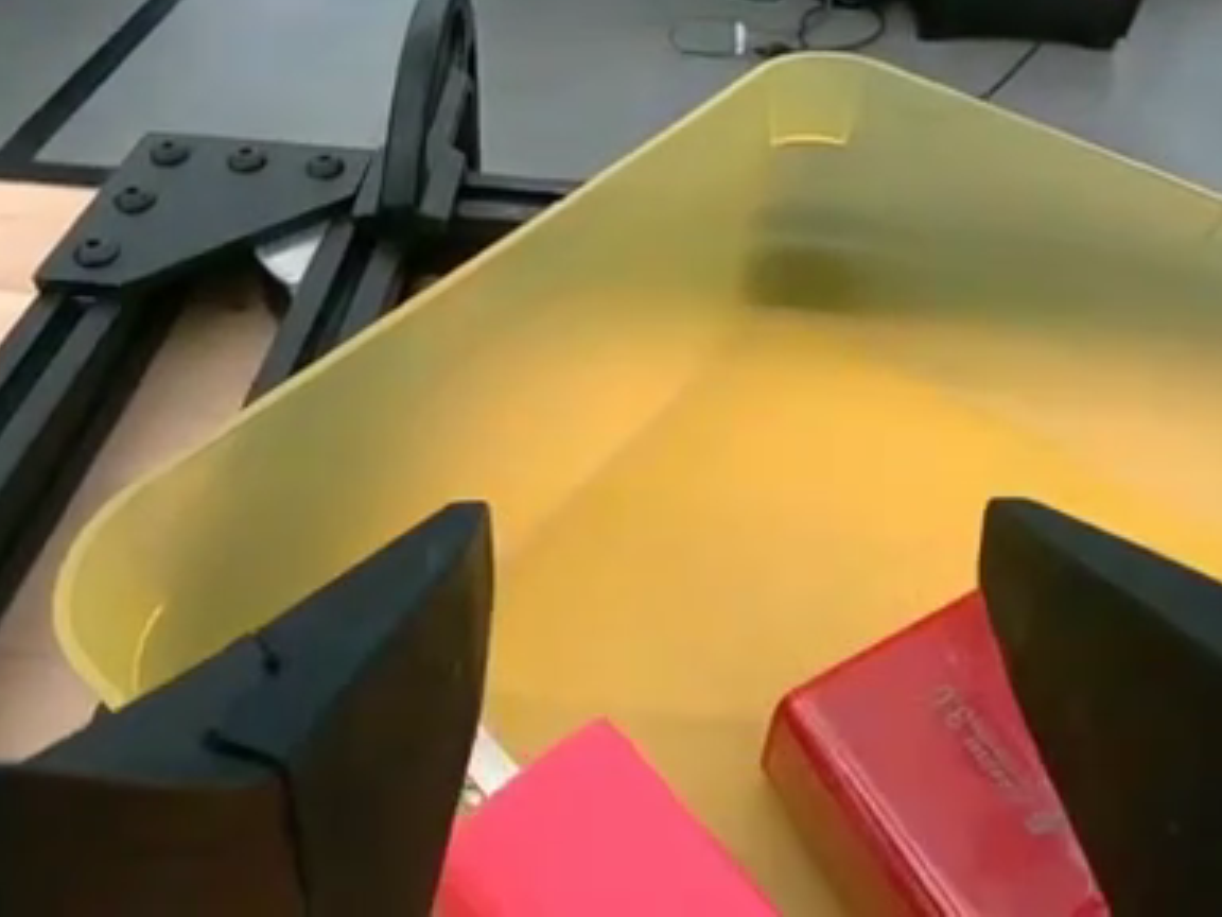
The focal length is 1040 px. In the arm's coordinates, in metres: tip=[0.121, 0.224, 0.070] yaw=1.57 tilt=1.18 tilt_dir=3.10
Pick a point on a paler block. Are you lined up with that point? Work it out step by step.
Paler block: at (590, 838)
Going straight down, the gripper lands at: (665, 783)
Offset right in the image ≈ -0.010 m
Offset up in the image ≈ -0.008 m
Image right, in the arm's axes = (cos(yaw), sin(yaw)) = (cos(1.57), sin(1.57)) = (0.001, 1.000)
Image up, in the arm's axes = (-sin(yaw), cos(yaw)) = (-1.000, 0.001)
Move = offset right × image right + offset up × image up = -0.010 × (0.001, 1.000) + (-0.008) × (-1.000, 0.001) = (0.008, -0.010) m
New position = tip + move = (0.121, 0.224) + (0.008, -0.010) = (0.129, 0.214) m
Distance to move = √(0.008² + (-0.010)²) = 0.013 m
Lined up (within 0.02 m)? 0.013 < 0.02, so yes
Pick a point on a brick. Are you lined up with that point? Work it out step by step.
Brick: at (934, 765)
Going straight down, the gripper lands at: (665, 783)
Offset right in the image ≈ 0.038 m
Offset up in the image ≈ 0.000 m
Image right, in the arm's axes = (cos(yaw), sin(yaw)) = (cos(1.57), sin(1.57)) = (0.001, 1.000)
Image up, in the arm's axes = (-sin(yaw), cos(yaw)) = (-1.000, 0.001)
Move = offset right × image right + offset up × image up = 0.038 × (0.001, 1.000) + 0.000 × (-1.000, 0.001) = (0.000, 0.038) m
New position = tip + move = (0.121, 0.224) + (0.000, 0.038) = (0.121, 0.262) m
Distance to move = √(0.000² + 0.038²) = 0.038 m
Lined up (within 0.02 m)? 0.038 ≥ 0.02, so no
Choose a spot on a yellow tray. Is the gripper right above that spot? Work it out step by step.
Yellow tray: at (1140, 377)
Going straight down, the gripper lands at: (665, 783)
Offset right in the image ≈ 0.104 m
Offset up in the image ≈ 0.090 m
Image right, in the arm's axes = (cos(yaw), sin(yaw)) = (cos(1.57), sin(1.57)) = (0.001, 1.000)
Image up, in the arm's axes = (-sin(yaw), cos(yaw)) = (-1.000, 0.001)
Move = offset right × image right + offset up × image up = 0.104 × (0.001, 1.000) + 0.090 × (-1.000, 0.001) = (-0.090, 0.104) m
New position = tip + move = (0.121, 0.224) + (-0.090, 0.104) = (0.031, 0.328) m
Distance to move = √((-0.090)² + 0.104²) = 0.138 m
Lined up (within 0.02 m)? 0.138 ≥ 0.02, so no
